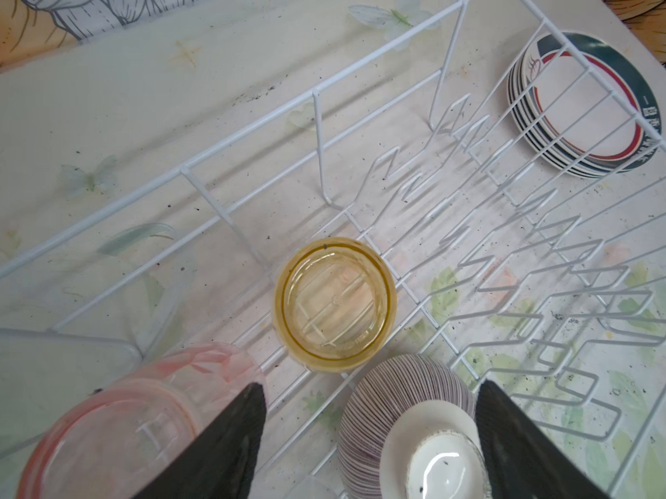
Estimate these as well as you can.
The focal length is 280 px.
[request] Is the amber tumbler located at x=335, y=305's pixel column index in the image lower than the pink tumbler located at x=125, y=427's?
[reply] no
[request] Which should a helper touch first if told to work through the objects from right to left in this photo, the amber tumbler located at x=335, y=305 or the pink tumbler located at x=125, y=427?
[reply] the amber tumbler
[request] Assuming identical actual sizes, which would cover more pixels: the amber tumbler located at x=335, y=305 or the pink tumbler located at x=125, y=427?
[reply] the pink tumbler
